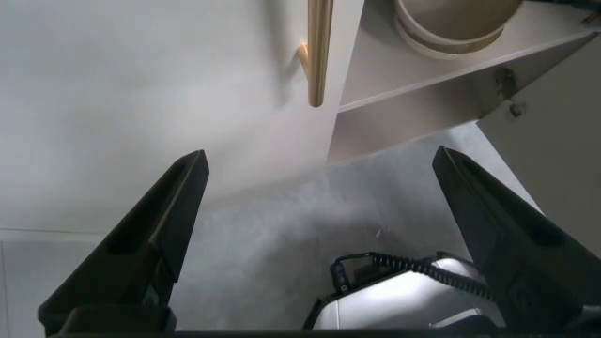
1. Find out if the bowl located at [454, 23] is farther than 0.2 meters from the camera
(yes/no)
Yes
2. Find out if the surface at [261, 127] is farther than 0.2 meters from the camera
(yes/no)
Yes
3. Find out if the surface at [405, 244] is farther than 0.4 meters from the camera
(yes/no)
Yes
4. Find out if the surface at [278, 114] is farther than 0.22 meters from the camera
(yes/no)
Yes
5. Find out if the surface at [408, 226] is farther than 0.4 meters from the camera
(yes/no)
Yes
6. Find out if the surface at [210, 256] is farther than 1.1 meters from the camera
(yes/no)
No
